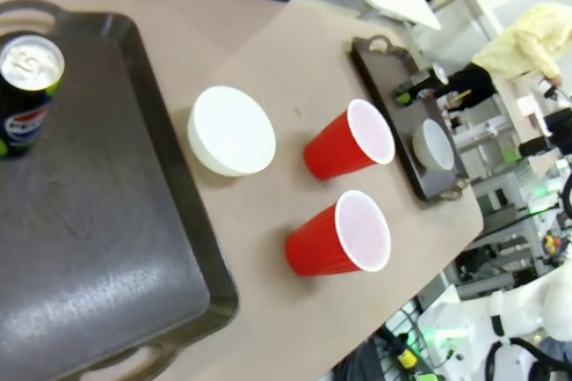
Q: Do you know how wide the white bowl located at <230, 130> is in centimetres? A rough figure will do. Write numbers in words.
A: Twelve centimetres
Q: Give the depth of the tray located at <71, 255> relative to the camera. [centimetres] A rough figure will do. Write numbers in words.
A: Thirty-eight centimetres
